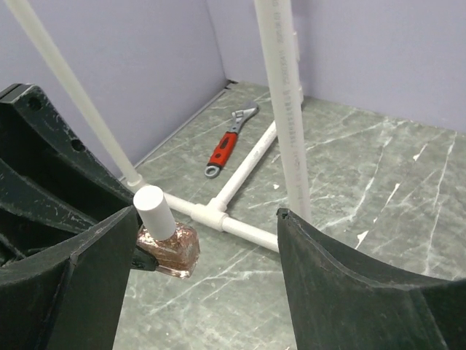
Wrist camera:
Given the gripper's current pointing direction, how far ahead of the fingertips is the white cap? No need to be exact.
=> 1 cm
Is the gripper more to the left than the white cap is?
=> nope
